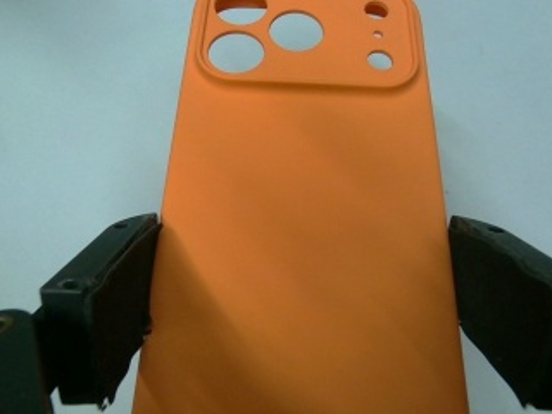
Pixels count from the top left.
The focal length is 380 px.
Q: Checking: how far is the case seen at (304, 173) from the spot at pixel (235, 323)? Round it. Reply in plain English.
A: The spot at pixel (235, 323) lies at a distance from the case seen at (304, 173) of about 4 cm.
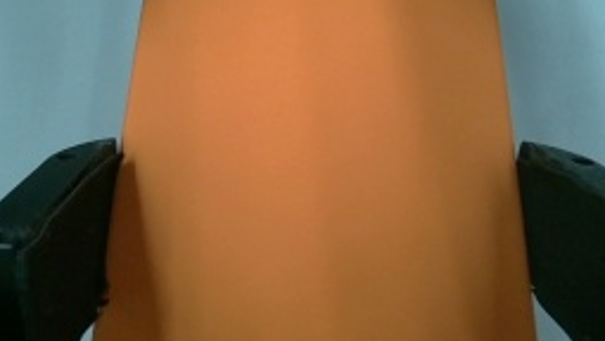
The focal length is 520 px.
Q: Checking: how far is the spot at pixel (226, 110) from the spot at pixel (487, 183)? Round it. Reply in plain English.
A: The spot at pixel (487, 183) lies at a distance from the spot at pixel (226, 110) of about 4 cm.
